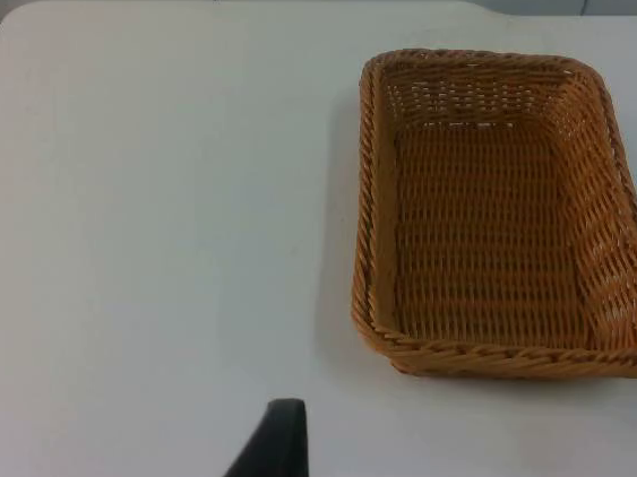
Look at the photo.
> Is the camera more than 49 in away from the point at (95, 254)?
no
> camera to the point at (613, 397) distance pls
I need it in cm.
around 44.1 cm
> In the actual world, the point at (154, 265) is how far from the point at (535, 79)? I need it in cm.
around 34.2 cm
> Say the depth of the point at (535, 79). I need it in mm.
around 578 mm
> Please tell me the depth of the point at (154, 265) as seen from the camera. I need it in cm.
around 50.5 cm
